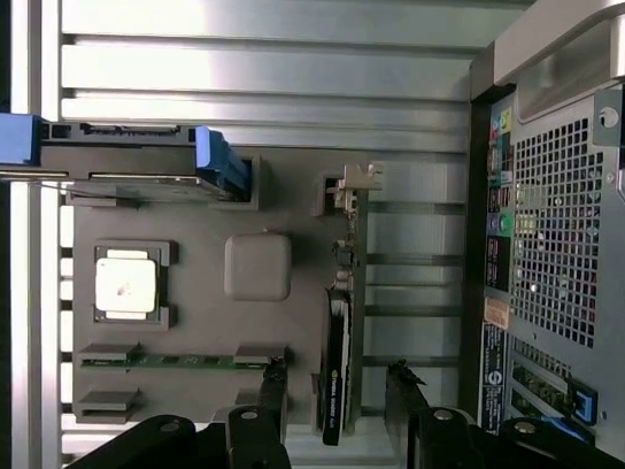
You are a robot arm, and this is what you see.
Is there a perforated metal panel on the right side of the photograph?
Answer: Yes, there is.
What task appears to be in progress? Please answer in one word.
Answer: Assembly
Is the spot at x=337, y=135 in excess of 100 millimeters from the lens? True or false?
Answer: true
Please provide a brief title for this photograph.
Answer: Computer Parts in a Grey Fixture
